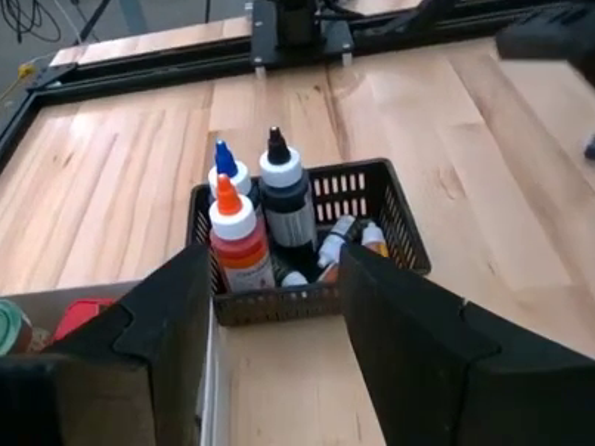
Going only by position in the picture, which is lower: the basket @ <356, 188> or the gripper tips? The gripper tips
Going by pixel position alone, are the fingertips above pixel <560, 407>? Yes
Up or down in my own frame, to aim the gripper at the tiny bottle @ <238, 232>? Down
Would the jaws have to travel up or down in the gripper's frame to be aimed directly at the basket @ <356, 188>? Down
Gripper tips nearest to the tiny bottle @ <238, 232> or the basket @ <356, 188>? The tiny bottle
